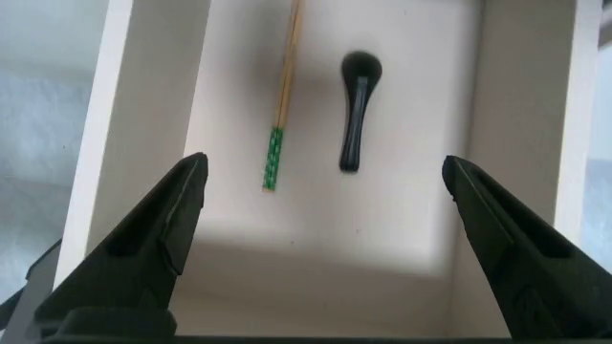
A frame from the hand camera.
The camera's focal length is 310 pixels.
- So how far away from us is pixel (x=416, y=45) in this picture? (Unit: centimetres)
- It's about 38.3 centimetres away.
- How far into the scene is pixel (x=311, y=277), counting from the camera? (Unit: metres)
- About 0.367 metres.
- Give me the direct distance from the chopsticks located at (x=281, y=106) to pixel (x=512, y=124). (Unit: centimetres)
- 24.0 centimetres
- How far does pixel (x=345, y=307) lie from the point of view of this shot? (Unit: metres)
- Close to 0.365 metres.
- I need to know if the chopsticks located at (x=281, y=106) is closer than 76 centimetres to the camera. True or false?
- true
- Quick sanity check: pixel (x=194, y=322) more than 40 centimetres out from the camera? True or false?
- false
